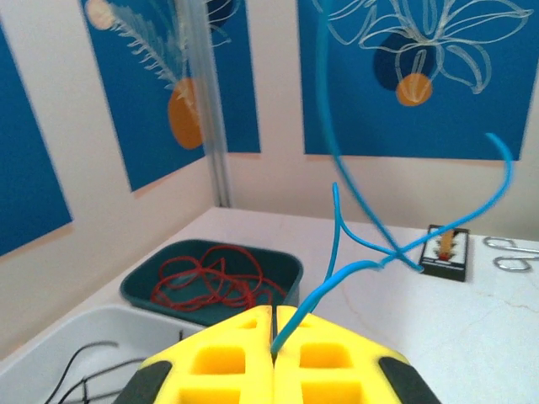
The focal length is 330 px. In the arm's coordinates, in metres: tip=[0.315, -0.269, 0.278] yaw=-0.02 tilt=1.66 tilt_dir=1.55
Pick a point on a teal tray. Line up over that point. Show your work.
Teal tray: at (291, 266)
Spot straight below the gripper: below the image
Gap right in the image ≈ 0.002 m
Gap up in the image ≈ 0.345 m
Image right, in the arm's axes = (cos(yaw), sin(yaw)) = (cos(-0.02), sin(-0.02)) = (1.000, -0.020)
Image up, in the arm's axes = (-sin(yaw), cos(yaw)) = (0.020, 1.000)
Move = gap right × image right + gap up × image up = 0.002 × (1.000, -0.020) + 0.345 × (0.020, 1.000) = (0.009, 0.345) m
Goal = tip + move = (0.315, -0.269) + (0.009, 0.345) = (0.324, 0.076) m
Distance to move = √(0.009² + 0.345²) = 0.345 m
Lined up to begin with (within 0.02 m)? 0.345 ≥ 0.02, so no
